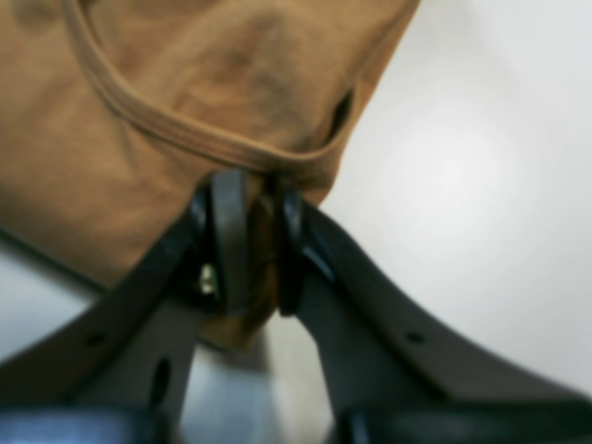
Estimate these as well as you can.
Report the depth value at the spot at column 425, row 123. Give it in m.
~0.146 m
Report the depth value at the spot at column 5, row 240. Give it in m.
~0.139 m
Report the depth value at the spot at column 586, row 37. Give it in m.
~0.152 m
